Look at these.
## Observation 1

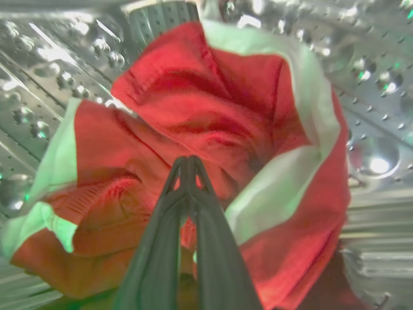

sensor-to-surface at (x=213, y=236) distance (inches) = 3
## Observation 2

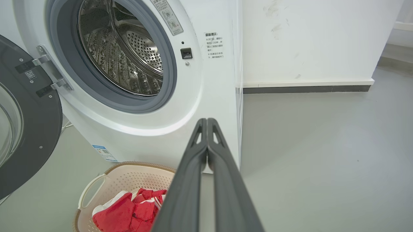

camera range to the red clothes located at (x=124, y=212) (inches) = 18
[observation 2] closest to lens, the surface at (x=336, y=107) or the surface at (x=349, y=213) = surface at (x=349, y=213)
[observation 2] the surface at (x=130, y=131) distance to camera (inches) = 22
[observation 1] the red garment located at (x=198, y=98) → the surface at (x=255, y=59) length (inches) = 2
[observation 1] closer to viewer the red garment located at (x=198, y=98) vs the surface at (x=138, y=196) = red garment located at (x=198, y=98)
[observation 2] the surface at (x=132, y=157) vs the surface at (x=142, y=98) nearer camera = surface at (x=142, y=98)
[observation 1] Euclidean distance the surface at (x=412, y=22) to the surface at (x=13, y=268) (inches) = 13
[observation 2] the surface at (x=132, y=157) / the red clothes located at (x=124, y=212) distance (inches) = 9
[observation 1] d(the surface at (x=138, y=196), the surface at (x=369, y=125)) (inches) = 7
